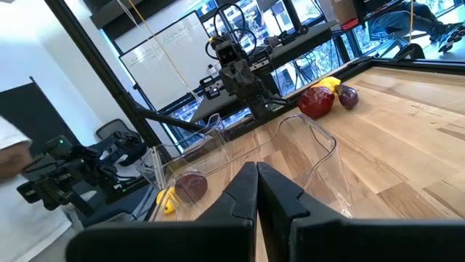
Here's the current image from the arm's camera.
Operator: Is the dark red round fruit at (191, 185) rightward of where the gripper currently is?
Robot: No.
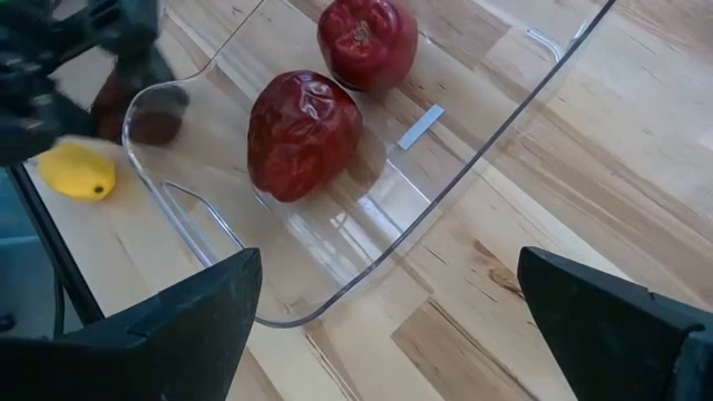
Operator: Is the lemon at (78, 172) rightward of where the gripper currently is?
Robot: No.
